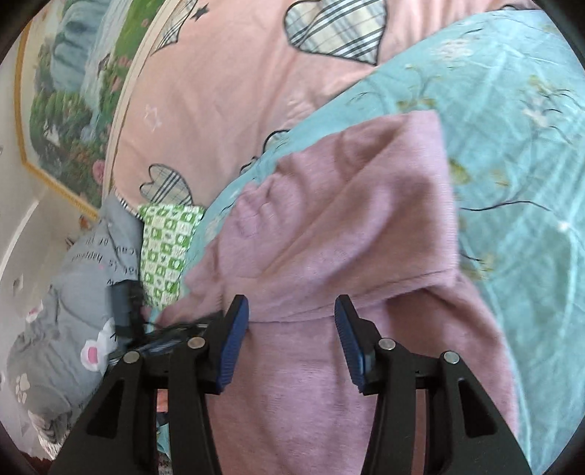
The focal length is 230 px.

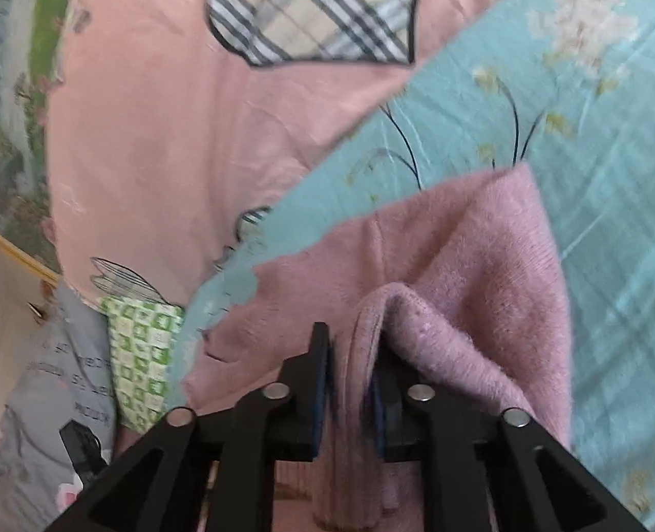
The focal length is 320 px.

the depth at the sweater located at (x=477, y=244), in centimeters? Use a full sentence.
The camera is separated from the sweater located at (x=477, y=244) by 10.7 centimeters.
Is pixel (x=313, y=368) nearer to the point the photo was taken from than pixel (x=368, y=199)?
yes
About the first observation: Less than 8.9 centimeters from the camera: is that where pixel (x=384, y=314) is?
no
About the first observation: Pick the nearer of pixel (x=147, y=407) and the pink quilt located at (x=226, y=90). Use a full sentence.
Between pixel (x=147, y=407) and the pink quilt located at (x=226, y=90), the lens is nearest to pixel (x=147, y=407).
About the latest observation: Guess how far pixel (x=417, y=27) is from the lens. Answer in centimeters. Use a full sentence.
Pixel (x=417, y=27) has a depth from the camera of 18.3 centimeters.
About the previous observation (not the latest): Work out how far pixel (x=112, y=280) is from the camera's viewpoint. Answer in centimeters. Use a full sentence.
As far as I can tell, pixel (x=112, y=280) is 53.6 centimeters from the camera.
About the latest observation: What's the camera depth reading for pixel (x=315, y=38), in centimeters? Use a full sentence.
The camera is separated from pixel (x=315, y=38) by 19.9 centimeters.
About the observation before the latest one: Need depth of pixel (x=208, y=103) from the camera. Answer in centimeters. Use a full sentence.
Relative to the camera, pixel (x=208, y=103) sits at a depth of 35.8 centimeters.
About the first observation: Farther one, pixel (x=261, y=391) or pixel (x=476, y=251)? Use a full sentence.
Checking pixel (x=261, y=391) against pixel (x=476, y=251), the farther from the camera turns out to be pixel (x=261, y=391).
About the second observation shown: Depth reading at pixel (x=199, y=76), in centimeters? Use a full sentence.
As far as I can tell, pixel (x=199, y=76) is 21.9 centimeters from the camera.
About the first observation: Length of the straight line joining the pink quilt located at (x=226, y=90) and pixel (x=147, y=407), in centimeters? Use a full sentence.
Taking depth into account, the pink quilt located at (x=226, y=90) and pixel (x=147, y=407) are 44.3 centimeters apart.
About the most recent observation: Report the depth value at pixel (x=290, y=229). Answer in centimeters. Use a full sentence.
The depth of pixel (x=290, y=229) is 27.8 centimeters.
